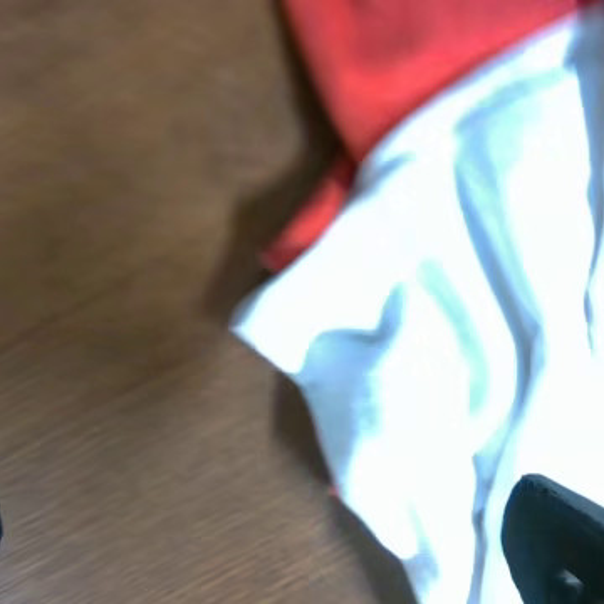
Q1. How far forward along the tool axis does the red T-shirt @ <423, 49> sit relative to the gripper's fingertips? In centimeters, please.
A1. Approximately 8.3 cm

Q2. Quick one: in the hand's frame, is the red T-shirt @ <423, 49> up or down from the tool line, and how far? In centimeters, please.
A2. Up: 7.2 cm

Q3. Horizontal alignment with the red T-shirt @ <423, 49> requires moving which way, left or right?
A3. Right

